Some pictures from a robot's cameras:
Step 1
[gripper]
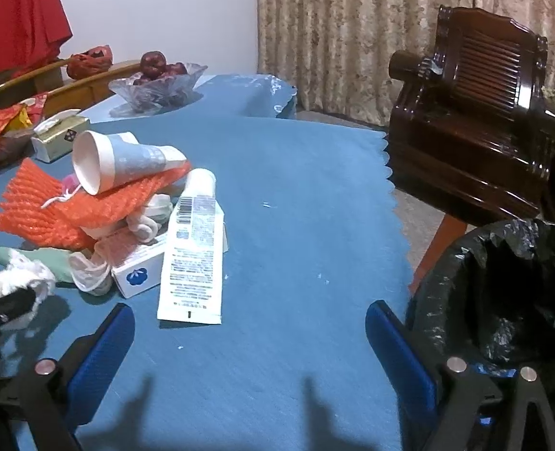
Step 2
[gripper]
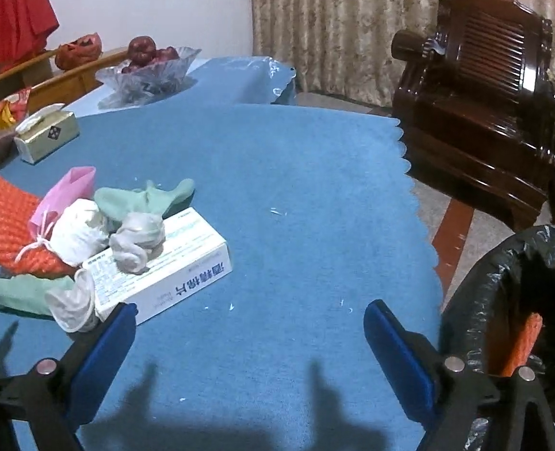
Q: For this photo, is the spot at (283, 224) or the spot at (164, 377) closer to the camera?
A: The spot at (164, 377).
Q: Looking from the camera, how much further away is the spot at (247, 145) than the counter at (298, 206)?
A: ~0.089 m.
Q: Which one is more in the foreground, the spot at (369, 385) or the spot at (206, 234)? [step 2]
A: The spot at (369, 385).
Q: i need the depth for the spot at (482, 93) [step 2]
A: ~1.185 m.
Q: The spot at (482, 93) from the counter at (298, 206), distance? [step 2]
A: ~1.581 m.
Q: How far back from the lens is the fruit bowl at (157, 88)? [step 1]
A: ~0.584 m.
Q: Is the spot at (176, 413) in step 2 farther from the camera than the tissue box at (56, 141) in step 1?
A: No.
